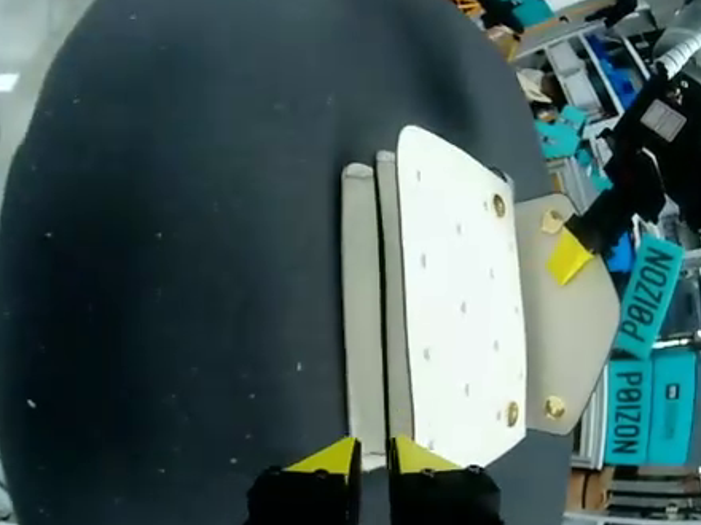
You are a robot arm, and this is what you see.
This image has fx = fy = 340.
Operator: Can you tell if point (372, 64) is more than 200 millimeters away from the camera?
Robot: yep
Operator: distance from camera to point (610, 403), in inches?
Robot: 28.9 inches
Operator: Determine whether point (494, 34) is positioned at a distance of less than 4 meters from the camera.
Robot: yep
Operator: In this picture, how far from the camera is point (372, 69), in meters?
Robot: 0.270 meters
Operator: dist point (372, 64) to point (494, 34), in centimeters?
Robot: 353.3 centimeters
